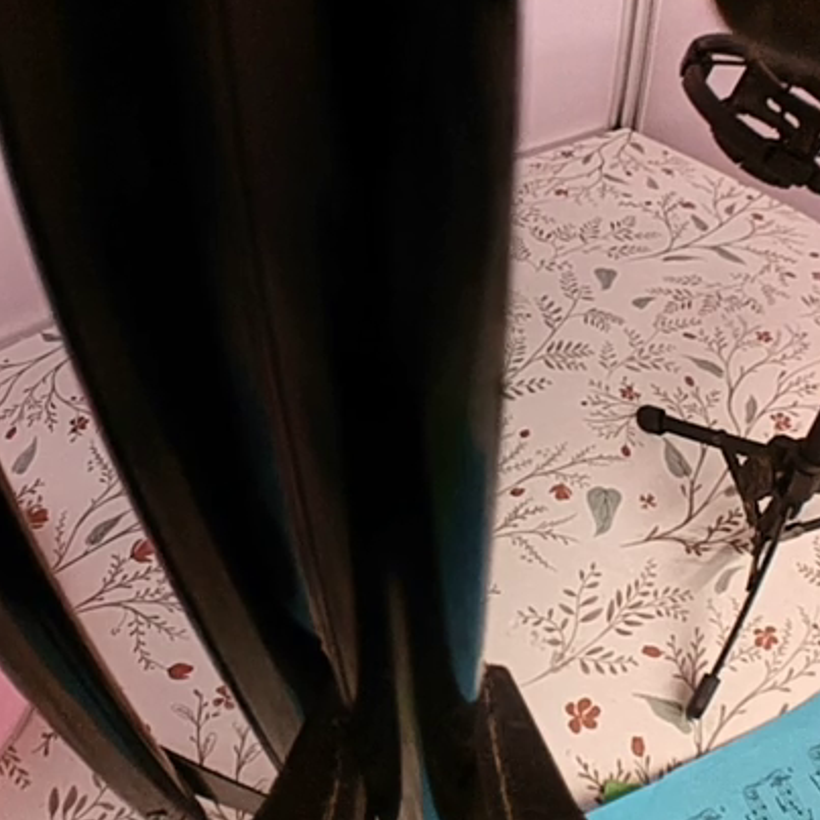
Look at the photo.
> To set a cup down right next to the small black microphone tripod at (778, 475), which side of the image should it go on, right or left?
Right.
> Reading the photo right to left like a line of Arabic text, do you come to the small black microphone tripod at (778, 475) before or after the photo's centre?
Before.
